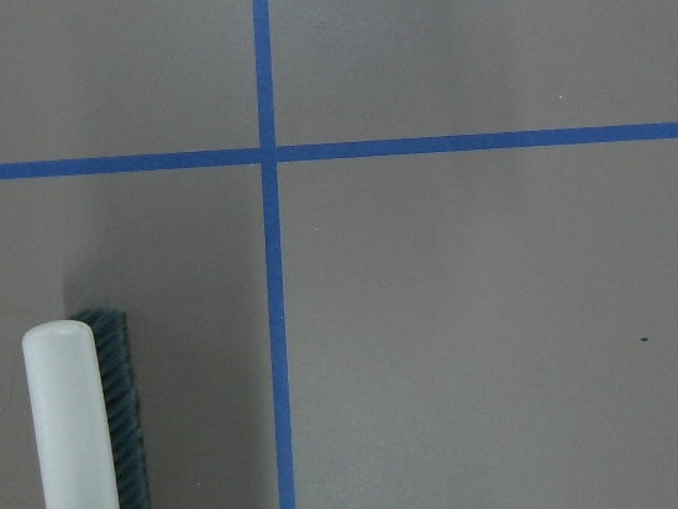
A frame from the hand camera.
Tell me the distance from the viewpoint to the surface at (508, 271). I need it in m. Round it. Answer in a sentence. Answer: Its depth is about 0.36 m.
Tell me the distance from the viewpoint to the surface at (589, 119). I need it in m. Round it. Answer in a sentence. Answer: Its depth is about 0.35 m.
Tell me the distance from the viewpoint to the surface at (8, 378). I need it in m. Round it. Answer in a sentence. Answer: Its depth is about 0.37 m.
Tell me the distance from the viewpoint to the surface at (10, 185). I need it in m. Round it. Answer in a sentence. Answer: Its depth is about 0.37 m.
